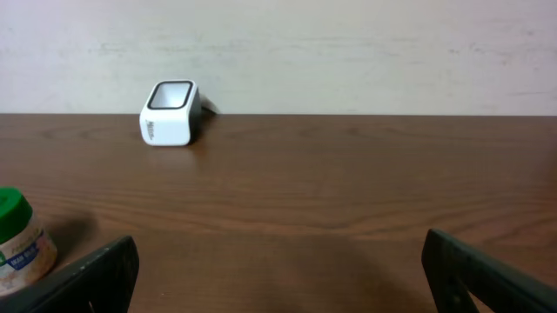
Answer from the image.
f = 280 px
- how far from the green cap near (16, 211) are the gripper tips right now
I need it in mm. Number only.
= 280
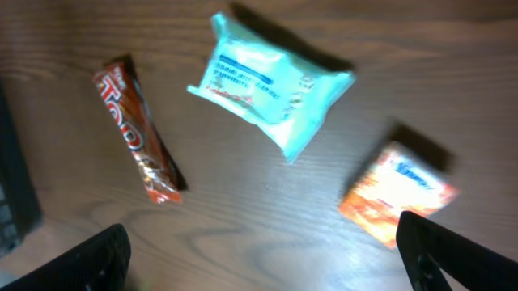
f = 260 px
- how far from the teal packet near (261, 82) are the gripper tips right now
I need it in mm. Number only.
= 151
